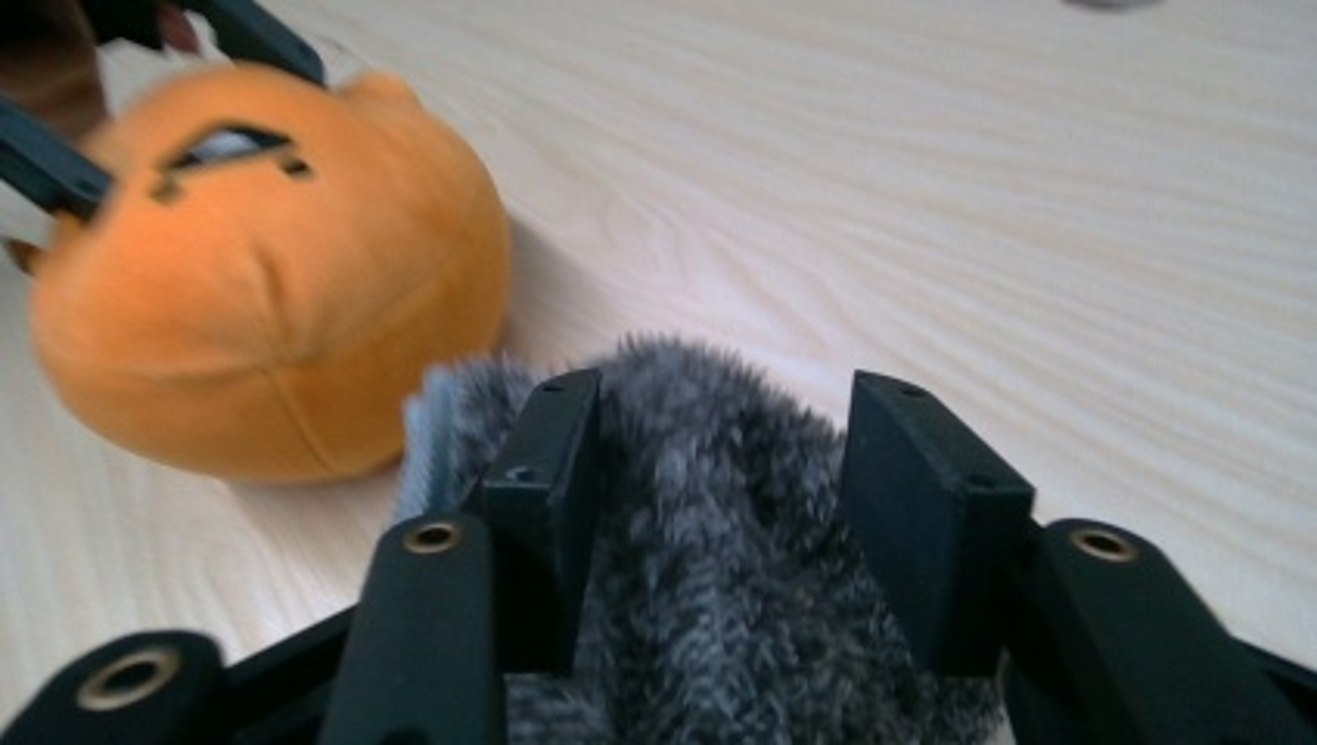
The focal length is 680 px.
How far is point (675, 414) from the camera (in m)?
0.101
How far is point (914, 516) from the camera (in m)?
0.078
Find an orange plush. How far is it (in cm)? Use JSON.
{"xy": [281, 271], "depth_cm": 14.9}
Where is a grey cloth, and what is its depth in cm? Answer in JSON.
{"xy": [743, 647], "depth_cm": 8.5}
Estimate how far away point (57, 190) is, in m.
0.159
